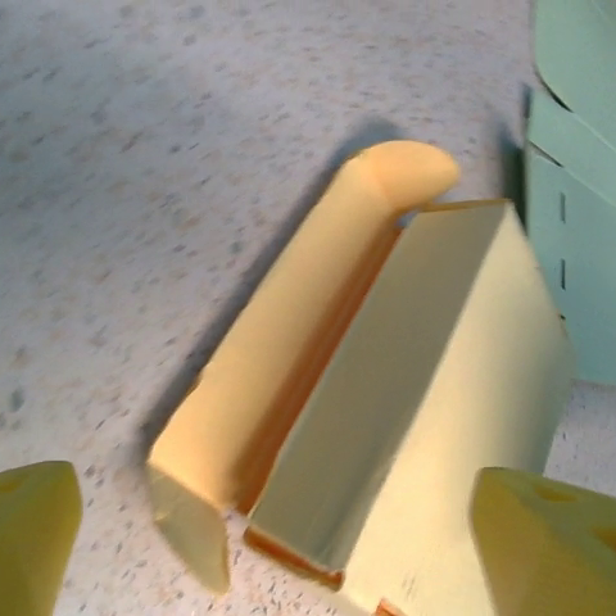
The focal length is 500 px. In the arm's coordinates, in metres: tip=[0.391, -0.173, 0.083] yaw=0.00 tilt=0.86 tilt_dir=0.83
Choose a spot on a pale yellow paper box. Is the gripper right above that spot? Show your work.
Pale yellow paper box: pixel (389, 366)
Where the gripper would land: (128, 444)
Gap right in the image ≈ 0.072 m
Gap up in the image ≈ 0.023 m
Image right, in the arm's axes = (cos(yaw), sin(yaw)) = (cos(0.00), sin(0.00)) = (1.000, 0.000)
Image up, in the arm's axes = (-sin(yaw), cos(yaw)) = (0.000, 1.000)
Move = gap right · image right + gap up · image up = 0.072 · (1.000, 0.000) + 0.023 · (0.000, 1.000) = (0.072, 0.023) m
New position = tip + move = (0.391, -0.173) + (0.072, 0.023) = (0.463, -0.150) m
Length of the move = √(0.072² + 0.023²) = 0.076 m
Lined up (within 0.02 m)? 0.076 ≥ 0.02, so no
